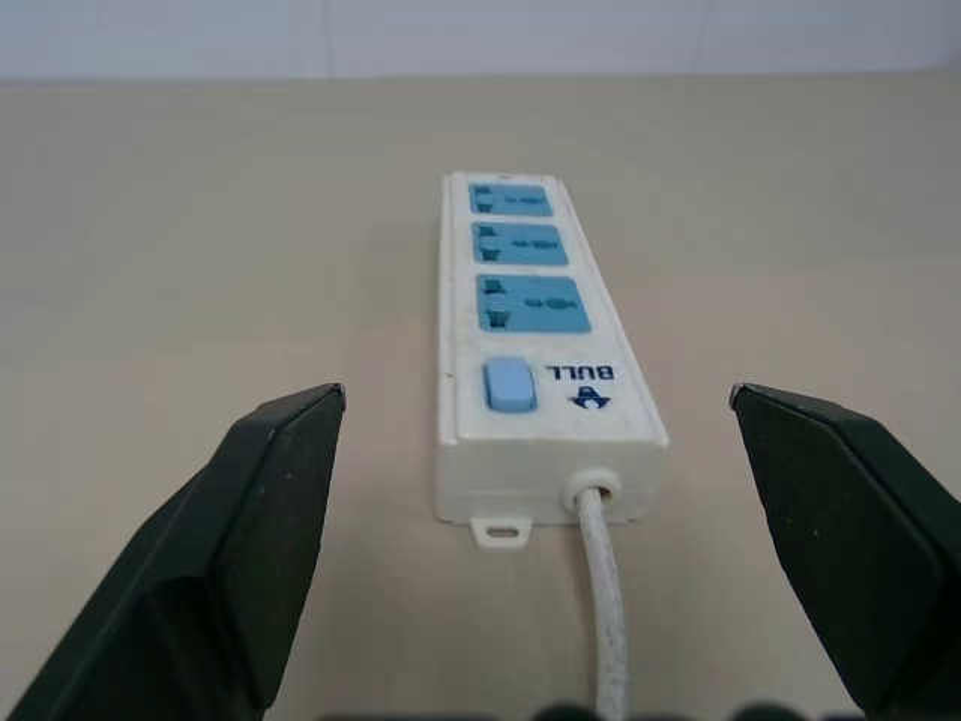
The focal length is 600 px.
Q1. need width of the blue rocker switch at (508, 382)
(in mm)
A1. 12 millimetres.

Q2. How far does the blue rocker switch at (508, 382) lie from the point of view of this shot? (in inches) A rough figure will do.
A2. 6 inches.

